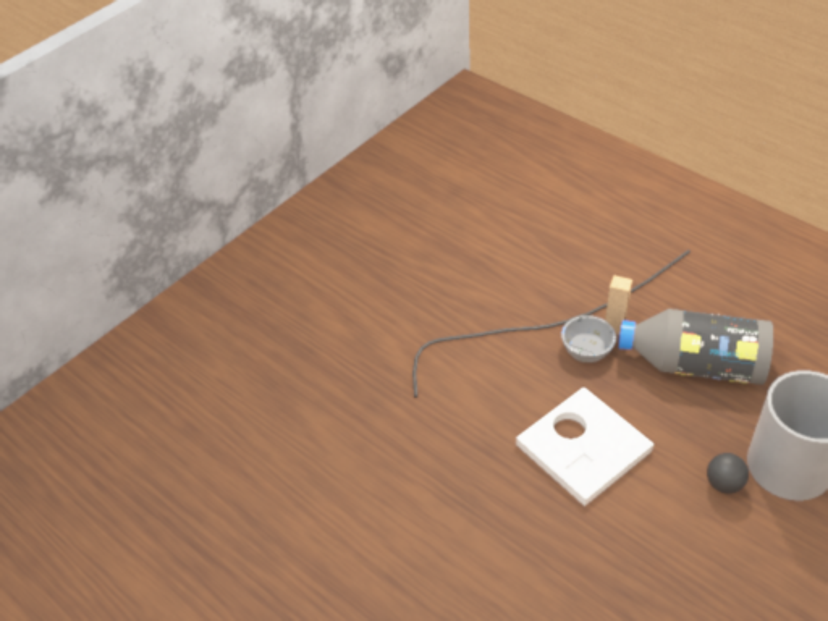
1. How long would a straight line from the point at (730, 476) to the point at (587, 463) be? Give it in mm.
137
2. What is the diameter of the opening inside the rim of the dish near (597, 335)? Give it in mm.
54
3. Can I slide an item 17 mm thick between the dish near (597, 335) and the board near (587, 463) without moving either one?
yep
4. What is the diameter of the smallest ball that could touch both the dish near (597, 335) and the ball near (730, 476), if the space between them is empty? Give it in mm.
164
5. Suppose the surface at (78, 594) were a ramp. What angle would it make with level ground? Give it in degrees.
0
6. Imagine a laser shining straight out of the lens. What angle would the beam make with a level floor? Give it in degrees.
48
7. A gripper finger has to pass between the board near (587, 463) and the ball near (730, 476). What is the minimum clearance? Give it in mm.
57
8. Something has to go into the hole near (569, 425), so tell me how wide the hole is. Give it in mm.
36
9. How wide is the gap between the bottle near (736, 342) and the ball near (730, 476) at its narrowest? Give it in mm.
97
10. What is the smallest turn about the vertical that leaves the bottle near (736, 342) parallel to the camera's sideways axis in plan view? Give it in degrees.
12
